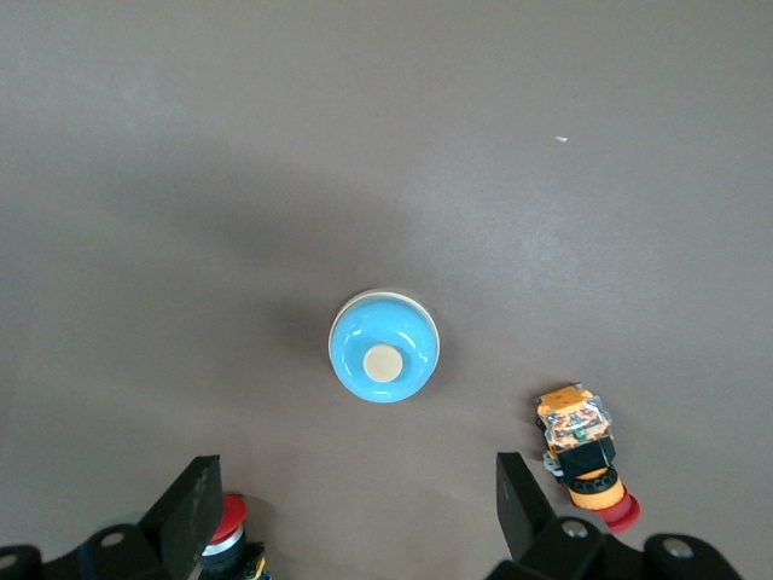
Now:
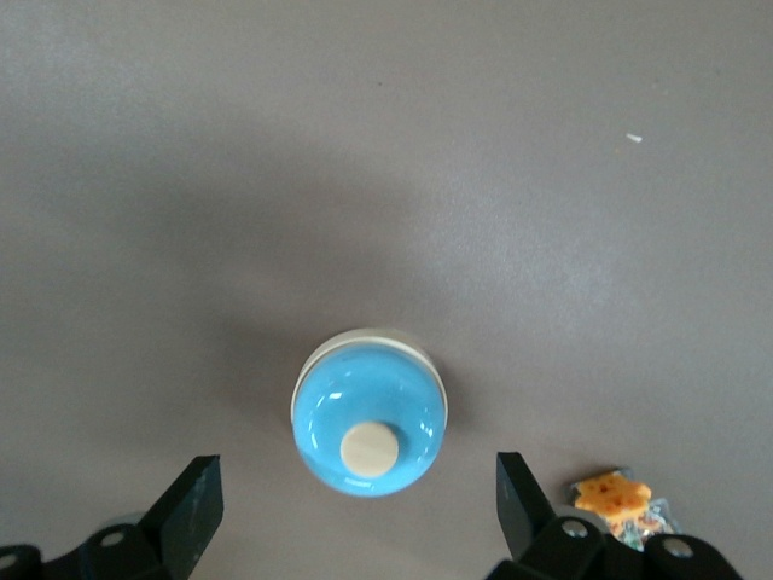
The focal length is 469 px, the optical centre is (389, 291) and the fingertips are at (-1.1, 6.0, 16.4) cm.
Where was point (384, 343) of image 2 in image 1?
[391, 296]
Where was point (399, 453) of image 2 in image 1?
[403, 364]
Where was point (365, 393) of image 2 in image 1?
[378, 327]
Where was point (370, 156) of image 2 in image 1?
[373, 166]
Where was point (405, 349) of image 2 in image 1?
[406, 300]
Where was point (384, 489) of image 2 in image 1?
[396, 396]
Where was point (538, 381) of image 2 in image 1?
[506, 319]
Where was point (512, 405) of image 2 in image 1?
[488, 338]
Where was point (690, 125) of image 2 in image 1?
[601, 127]
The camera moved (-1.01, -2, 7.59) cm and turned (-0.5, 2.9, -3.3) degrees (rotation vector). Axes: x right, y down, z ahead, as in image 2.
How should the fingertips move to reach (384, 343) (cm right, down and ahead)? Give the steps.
Match in image 1: (391, 296)
Lens distortion: small
With the camera's turn undone = (391, 296) rotated by (0.5, -2.9, 3.3) degrees = (367, 291)
Shift in y = 291 − 343 = -52 px
Pixels from centre = 291 − 291 = 0 px
Depth = (focal length × move down − pixels from centre × move ahead) ÷ shift = (469 × (-2) − 0 × 7.59) ÷ (-52) = (-938 − 0) ÷ (-52) = -938 ÷ (-52) = 18.0 cm
Right of the camera = (x − centre x) × depth ÷ focal length = (384 − 389) × 18.0 ÷ 469 = -0.2 cm
Down from the camera = (y − centre y) × depth ÷ focal length = (343 − 291) × 18.0 ÷ 469 = 2.0 cm
From the fingertips = (right, down, depth) − fingertips = (-0.2, 2.0, 18.0) − (-1.1, 6.0, 16.4) = (0.9, -4.0, 1.6) cm
Between the fingers? no
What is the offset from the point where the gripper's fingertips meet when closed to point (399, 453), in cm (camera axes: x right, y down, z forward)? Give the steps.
Match in image 1: (403, 364)
Lens distortion: small
With the camera's turn undone = (403, 364) rotated by (0.5, -2.9, 3.3) degrees = (375, 360)
Shift in y = 360 − 453 = -93 px
Pixels from centre = 360 − 291 = 69 px
Depth = (focal length × move down − pixels from centre × move ahead) ÷ shift = (469 × (-2) − 69 × 7.59) ÷ (-93) = (-938 − 523.71) ÷ (-93) = -1461.71 ÷ (-93) = 15.7 cm
Right of the camera = (x − centre x) × depth ÷ focal length = (399 − 389) × 15.7 ÷ 469 = 0.3 cm
Down from the camera = (y − centre y) × depth ÷ focal length = (453 − 291) × 15.7 ÷ 469 = 5.4 cm
From the fingertips = (right, down, depth) − fingertips = (0.3, 5.4, 15.7) − (-1.1, 6.0, 16.4) = (1.4, -0.6, -0.7) cm
Between the fingers? yes
